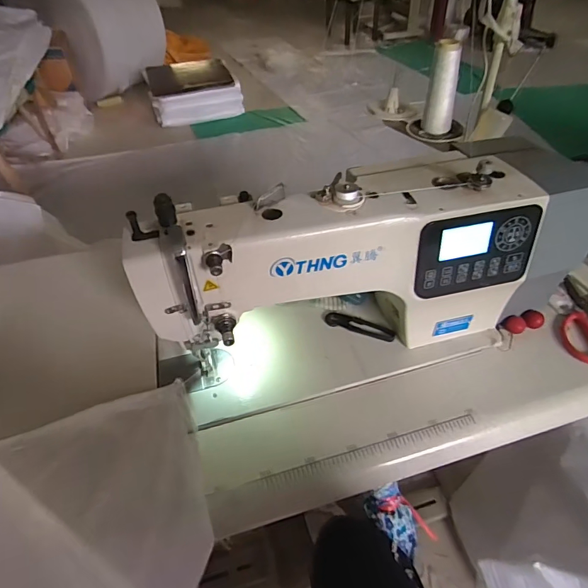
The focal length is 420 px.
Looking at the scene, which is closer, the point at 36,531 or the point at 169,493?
the point at 36,531

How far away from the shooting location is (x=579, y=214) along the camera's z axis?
550 millimetres

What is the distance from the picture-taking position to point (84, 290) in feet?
2.429

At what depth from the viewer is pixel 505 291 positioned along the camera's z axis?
568 mm

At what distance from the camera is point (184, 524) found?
45.0cm

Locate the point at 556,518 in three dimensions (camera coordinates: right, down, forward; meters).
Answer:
(0.476, 0.405, 0.768)

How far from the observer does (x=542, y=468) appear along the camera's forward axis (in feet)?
2.609

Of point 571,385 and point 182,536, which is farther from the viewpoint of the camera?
point 571,385

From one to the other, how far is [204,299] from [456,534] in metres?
1.027

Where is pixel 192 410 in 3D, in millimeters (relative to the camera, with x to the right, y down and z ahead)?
(-126, 144, 537)

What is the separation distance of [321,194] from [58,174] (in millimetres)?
2577

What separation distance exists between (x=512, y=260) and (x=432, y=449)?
0.804ft

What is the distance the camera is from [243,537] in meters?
1.201

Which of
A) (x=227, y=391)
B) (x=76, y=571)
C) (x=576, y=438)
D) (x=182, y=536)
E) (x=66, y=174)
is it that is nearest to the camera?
(x=76, y=571)

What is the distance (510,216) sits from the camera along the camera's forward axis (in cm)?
46.4

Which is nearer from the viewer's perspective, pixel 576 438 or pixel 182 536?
pixel 182 536

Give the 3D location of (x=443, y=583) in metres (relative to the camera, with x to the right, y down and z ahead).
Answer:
(0.362, 0.697, 1.042)

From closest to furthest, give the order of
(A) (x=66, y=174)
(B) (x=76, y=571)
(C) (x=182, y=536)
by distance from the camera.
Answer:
(B) (x=76, y=571)
(C) (x=182, y=536)
(A) (x=66, y=174)

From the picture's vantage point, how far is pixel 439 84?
2.607 ft

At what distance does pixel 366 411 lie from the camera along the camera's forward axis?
1.718 feet

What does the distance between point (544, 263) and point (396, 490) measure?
41.4 centimetres

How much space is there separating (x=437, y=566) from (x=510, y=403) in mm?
751

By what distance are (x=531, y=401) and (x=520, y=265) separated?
179 mm
